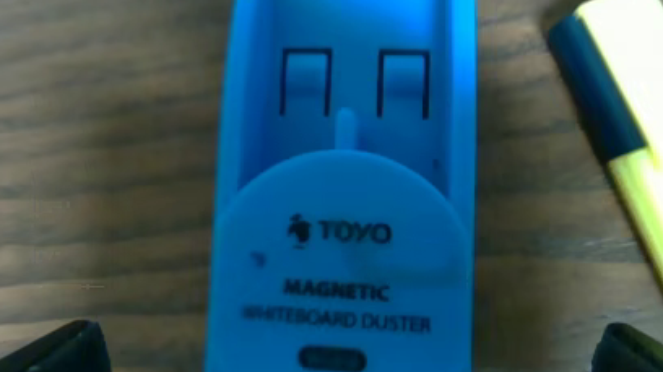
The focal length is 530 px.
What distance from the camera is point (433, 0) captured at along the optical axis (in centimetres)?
11.9

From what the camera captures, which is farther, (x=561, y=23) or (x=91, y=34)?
(x=91, y=34)

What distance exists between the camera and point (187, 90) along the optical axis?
13.6cm

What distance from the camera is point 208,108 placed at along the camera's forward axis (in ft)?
0.443

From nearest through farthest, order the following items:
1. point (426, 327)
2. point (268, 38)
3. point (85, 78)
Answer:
1. point (426, 327)
2. point (268, 38)
3. point (85, 78)

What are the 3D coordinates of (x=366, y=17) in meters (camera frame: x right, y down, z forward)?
(0.008, -0.039, 0.121)

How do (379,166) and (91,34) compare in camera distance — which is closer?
(379,166)

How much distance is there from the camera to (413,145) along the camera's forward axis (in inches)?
4.63

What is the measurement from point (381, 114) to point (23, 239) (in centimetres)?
9.8

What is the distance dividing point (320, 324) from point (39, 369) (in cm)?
4.6

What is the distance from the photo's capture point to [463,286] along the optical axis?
9.7cm

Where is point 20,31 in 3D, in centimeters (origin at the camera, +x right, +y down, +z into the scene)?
(-8.5, -4.2, 14.4)

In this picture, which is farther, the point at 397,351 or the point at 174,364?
the point at 174,364

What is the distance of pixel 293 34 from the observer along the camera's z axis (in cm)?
12.1

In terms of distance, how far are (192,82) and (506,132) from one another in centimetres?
8.0

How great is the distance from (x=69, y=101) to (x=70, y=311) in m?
0.054

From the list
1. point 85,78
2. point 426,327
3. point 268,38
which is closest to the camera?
point 426,327

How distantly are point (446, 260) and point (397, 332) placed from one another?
0.016 meters

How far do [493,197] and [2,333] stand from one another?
128 millimetres

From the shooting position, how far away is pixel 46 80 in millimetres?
142

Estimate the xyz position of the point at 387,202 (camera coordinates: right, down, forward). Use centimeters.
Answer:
(1.1, 0.3, 9.9)

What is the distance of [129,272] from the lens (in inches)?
5.29

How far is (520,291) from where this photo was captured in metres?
0.122
